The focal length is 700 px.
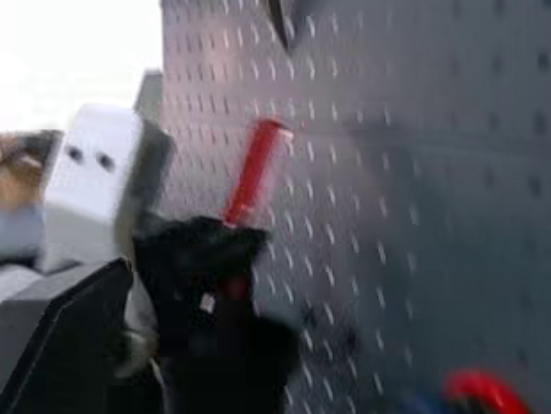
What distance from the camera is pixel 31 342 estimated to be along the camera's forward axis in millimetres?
77

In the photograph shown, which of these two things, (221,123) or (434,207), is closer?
(434,207)

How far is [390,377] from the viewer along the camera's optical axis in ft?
1.21

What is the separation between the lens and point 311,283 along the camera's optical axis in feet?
1.41

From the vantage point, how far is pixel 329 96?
15.57 inches

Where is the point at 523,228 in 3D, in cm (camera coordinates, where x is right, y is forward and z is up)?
(10.1, 27.8, -0.9)

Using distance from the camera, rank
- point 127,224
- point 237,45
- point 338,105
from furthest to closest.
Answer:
point 237,45 → point 338,105 → point 127,224

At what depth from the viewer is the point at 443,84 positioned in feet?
1.02

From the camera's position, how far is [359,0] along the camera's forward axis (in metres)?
0.36

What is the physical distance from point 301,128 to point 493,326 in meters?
0.18

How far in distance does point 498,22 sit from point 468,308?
4.90 inches

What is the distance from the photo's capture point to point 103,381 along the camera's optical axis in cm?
9.3

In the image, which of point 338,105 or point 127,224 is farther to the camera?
point 338,105

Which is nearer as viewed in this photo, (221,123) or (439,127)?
(439,127)

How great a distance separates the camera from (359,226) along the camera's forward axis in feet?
1.25

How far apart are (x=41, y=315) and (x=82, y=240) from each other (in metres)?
0.23

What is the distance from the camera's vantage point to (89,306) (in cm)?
9.1

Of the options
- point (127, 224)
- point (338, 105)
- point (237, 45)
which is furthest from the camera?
point (237, 45)

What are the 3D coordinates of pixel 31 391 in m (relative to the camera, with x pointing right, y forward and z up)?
(-0.025, 0.073, -0.019)

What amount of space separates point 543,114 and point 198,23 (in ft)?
1.13

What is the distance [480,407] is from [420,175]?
0.360ft

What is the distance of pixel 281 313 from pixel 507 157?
0.23m

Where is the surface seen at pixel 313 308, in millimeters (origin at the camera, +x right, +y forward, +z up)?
(25, 433, -63)
